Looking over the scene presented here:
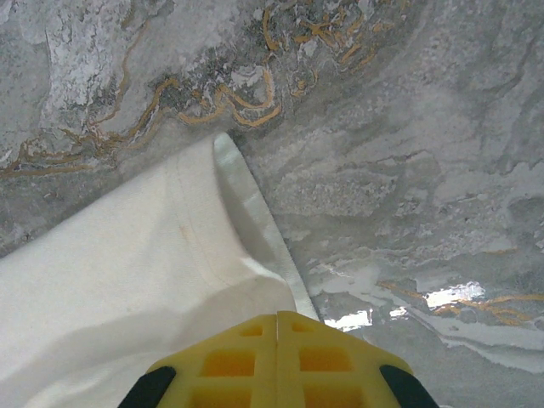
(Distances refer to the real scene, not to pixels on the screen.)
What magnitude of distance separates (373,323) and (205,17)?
0.410ft

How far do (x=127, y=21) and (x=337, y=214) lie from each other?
103 millimetres

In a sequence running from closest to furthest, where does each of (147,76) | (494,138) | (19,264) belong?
(494,138) < (147,76) < (19,264)

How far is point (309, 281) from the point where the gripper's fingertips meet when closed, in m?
0.036

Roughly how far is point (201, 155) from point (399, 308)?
9.0cm

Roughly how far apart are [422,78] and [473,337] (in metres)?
0.090

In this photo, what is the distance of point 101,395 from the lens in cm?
15.9

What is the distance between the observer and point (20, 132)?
5.64 inches

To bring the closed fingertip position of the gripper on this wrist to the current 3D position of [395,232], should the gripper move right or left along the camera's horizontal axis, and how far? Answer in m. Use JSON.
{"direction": "right", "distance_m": 0.041}

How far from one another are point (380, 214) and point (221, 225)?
2.21 inches

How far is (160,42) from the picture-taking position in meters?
0.119

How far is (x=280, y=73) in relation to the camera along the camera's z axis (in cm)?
11.1

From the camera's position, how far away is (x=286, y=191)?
12.0 cm

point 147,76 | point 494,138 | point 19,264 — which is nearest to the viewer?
point 494,138

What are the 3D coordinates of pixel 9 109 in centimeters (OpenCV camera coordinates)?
(-11.4, -4.1, 14.2)

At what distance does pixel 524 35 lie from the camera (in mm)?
93

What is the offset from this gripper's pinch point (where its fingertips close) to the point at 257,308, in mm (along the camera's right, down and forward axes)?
(-7, 5, 35)

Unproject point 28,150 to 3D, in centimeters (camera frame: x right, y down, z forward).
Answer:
(-10.8, -2.4, 14.5)

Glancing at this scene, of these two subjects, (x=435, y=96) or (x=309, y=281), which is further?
(x=309, y=281)

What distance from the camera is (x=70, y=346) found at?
0.155 m

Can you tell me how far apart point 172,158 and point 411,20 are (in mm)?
90

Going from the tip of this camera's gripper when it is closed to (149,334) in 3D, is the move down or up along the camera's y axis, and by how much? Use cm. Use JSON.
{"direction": "down", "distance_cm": 2.2}

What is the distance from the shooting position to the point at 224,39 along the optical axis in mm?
113

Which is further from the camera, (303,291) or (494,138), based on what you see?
(303,291)

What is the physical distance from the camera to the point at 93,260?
0.455ft

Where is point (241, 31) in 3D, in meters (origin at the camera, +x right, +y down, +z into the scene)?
(-0.011, -0.058, 0.111)

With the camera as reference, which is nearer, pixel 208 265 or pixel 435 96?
pixel 435 96
